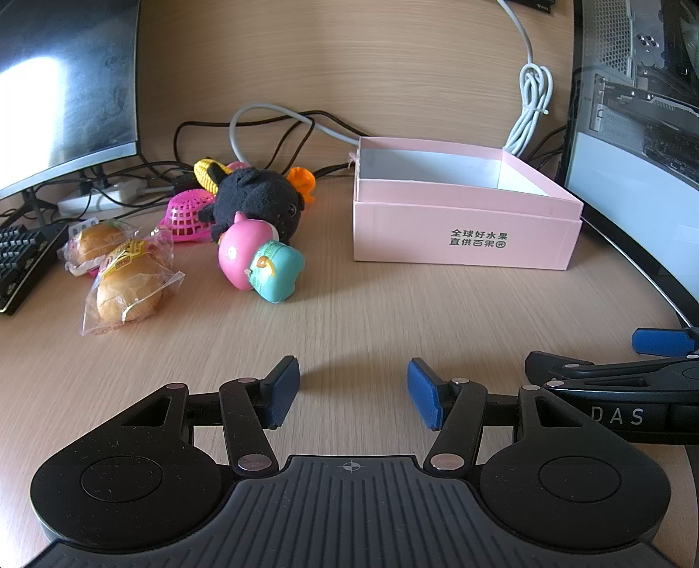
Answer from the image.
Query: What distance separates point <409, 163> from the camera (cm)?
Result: 39.0 centimeters
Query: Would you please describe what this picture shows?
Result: A black gripper is in front of a wooden desk holding wrapped buns, a cluster of colourful toys with a black plush, an open box, a keyboard and some cables, with a screen at the left and computer equipment at the right.
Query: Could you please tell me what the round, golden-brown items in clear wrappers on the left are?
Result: They look like bread buns in clear plastic packaging.
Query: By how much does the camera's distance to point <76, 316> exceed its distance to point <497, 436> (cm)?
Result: 7.0 centimeters
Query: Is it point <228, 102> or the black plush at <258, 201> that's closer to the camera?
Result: The black plush at <258, 201>
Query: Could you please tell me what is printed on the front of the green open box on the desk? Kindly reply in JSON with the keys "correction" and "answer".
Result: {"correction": "The open box is pink, not green.", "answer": "It has dark Chinese characters printed on its front: 全球好水果 直供百果园."}
